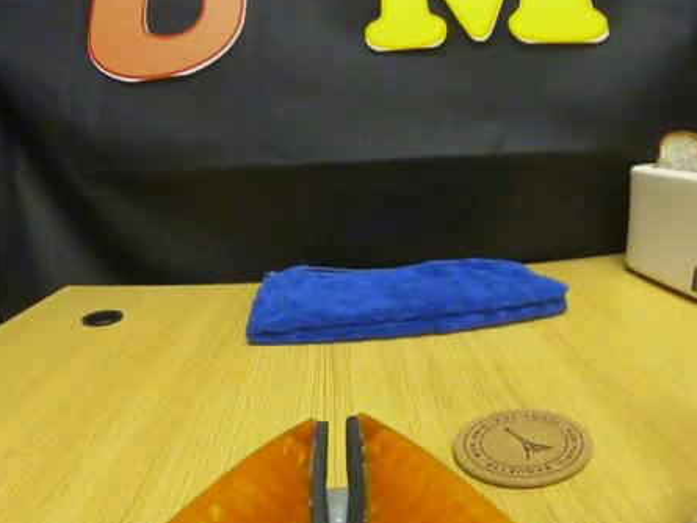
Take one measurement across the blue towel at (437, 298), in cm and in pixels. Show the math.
Physical span ≈ 33.4 cm
Opposite edges: (253, 307), (564, 292)
Span in pixels = √((564 − 253)² + (307 − 292)²) = 311 px
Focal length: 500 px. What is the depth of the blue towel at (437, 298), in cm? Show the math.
Distance = focal length × physical span / span in pixels = 500 × 33.4 / 311 = 53.7 cm
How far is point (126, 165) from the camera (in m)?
0.691
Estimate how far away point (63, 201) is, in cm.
72.2
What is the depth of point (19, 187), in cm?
72.5
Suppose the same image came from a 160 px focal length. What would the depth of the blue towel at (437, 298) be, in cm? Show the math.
Distance = focal length × physical span / span in pixels = 160 × 33.4 / 311 = 17.2 cm
